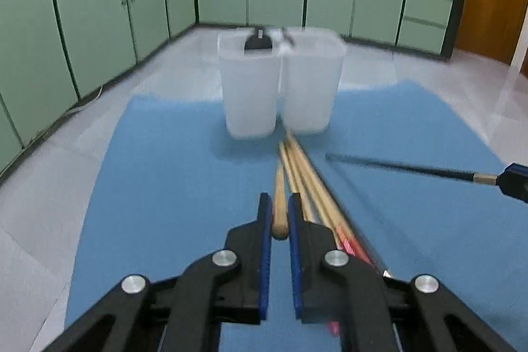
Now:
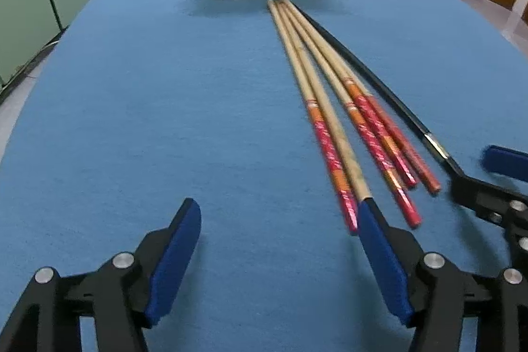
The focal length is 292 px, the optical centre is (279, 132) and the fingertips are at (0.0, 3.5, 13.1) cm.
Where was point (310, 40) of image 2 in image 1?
[311, 186]
